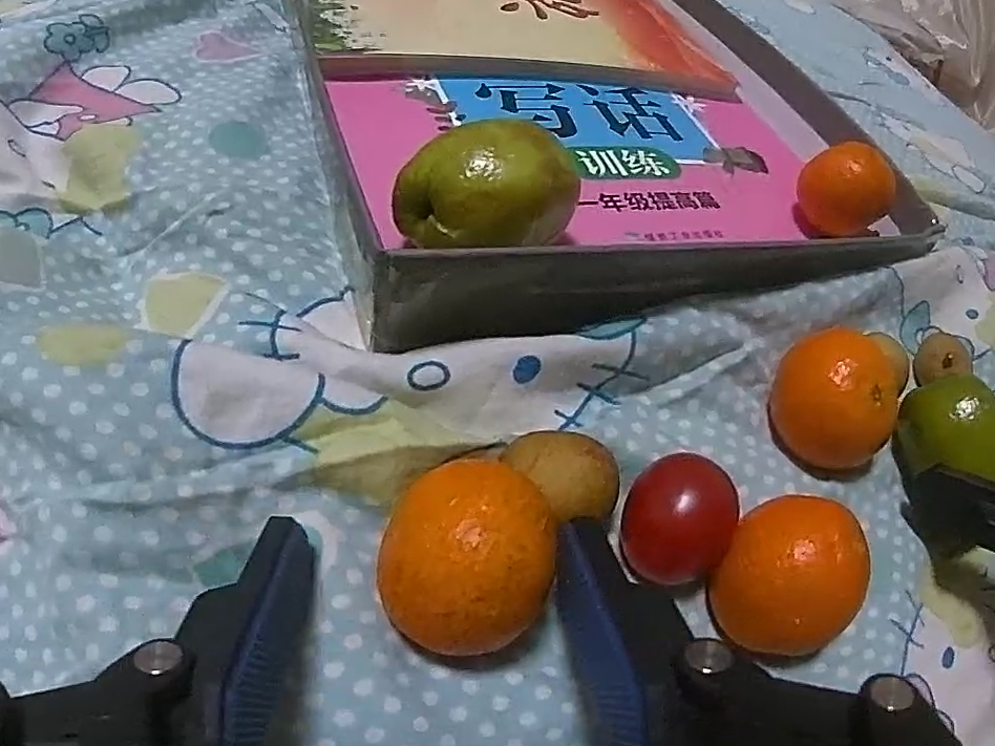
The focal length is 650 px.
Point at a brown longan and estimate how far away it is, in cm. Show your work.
Position in the image: (565, 472)
Edge pixels: (530, 433), (611, 512)
Span in the image = √((611 - 530)² + (512 - 433)²) = 113 px
Actual span ≈ 2.5 cm
Distance from the camera = focal length × actual span / span in the image = 650 × 2.5 / 113 = 14.4 cm
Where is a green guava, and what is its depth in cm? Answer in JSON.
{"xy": [486, 184], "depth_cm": 15.0}
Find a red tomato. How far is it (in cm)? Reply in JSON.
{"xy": [680, 516], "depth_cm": 12.7}
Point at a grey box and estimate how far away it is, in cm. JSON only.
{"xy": [654, 283], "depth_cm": 16.0}
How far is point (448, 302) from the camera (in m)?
0.15
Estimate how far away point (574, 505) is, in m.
0.13
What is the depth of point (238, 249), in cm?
17.1
